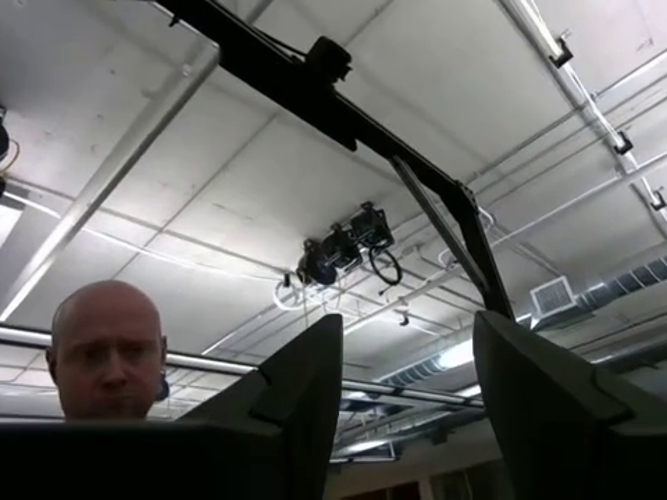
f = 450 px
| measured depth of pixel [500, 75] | 227 cm |
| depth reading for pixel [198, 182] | 267 cm |
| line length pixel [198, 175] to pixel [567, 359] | 272 cm |
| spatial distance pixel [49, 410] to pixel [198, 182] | 368 cm |
